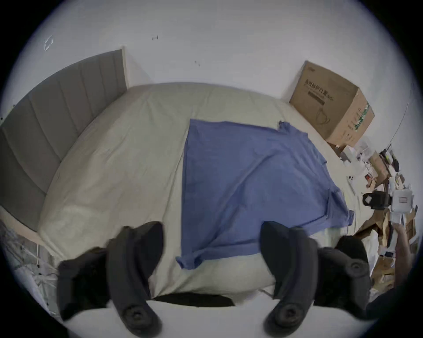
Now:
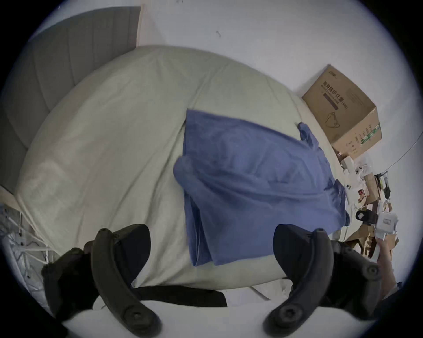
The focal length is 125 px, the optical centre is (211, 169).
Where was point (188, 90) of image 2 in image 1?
[179, 131]
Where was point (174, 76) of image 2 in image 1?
[165, 119]
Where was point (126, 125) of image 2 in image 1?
[135, 173]
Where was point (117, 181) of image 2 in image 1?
[136, 217]
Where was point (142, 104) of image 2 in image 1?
[144, 152]
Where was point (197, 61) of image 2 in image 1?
[183, 97]
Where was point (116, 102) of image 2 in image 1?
[122, 152]
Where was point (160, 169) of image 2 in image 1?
[166, 204]
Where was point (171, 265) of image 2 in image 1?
[183, 273]
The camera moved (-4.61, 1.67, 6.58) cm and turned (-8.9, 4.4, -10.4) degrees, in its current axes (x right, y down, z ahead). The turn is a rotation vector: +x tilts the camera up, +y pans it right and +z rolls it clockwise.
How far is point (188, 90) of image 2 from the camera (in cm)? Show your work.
Match in image 1: (179, 131)
Lens distortion: too large to triangulate
Estimated depth ≈ 32.4 cm
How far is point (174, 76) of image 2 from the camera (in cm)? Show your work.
Match in image 1: (165, 119)
Lens distortion: too large to triangulate
Estimated depth ≈ 34.7 cm
